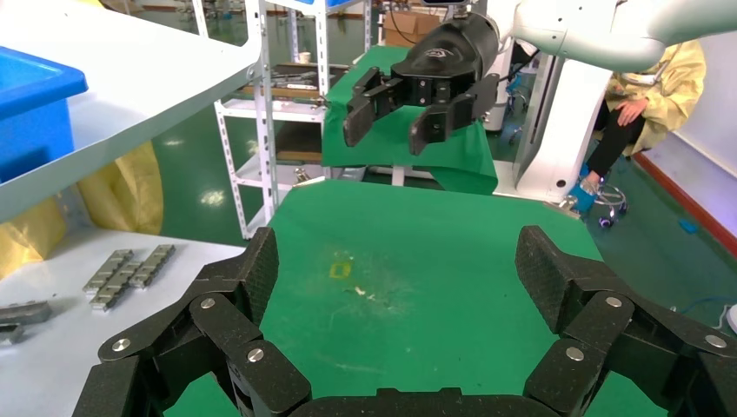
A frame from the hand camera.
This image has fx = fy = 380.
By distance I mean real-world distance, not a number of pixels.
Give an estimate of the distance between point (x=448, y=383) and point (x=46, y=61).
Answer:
487 millimetres.
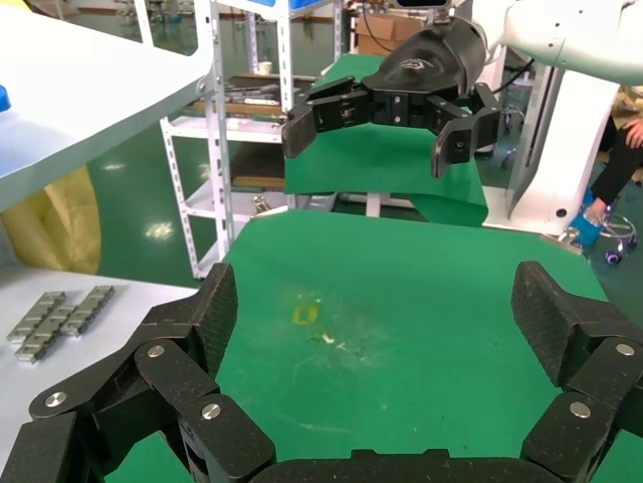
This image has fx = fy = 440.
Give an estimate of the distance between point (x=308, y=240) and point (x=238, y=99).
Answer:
1014 millimetres.
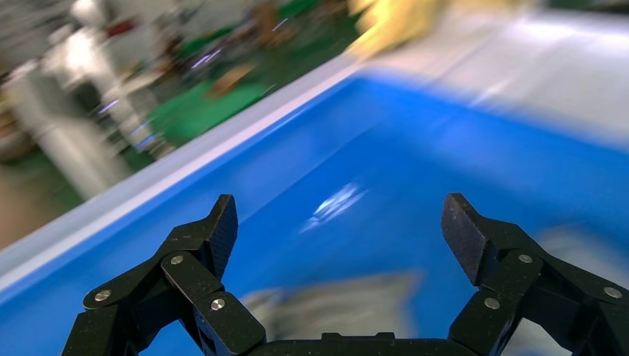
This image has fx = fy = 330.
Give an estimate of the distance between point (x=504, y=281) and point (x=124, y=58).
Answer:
3379 millimetres.
